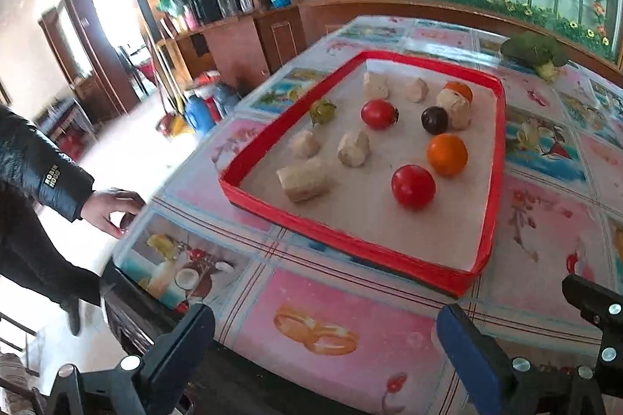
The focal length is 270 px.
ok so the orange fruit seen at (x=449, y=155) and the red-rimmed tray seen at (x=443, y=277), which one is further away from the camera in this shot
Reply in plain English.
Between the orange fruit seen at (x=449, y=155) and the red-rimmed tray seen at (x=443, y=277), the one lying at greater depth is the orange fruit.
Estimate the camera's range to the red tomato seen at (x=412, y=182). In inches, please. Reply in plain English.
The red tomato seen at (x=412, y=182) sits 6.7 inches from the camera.
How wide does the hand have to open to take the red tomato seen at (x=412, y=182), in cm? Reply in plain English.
Side to side, the width of the red tomato seen at (x=412, y=182) is about 3.2 centimeters.
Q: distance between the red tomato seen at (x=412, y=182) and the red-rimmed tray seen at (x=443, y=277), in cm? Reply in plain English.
The 3D distance between the red tomato seen at (x=412, y=182) and the red-rimmed tray seen at (x=443, y=277) comes to 6.9 centimeters.
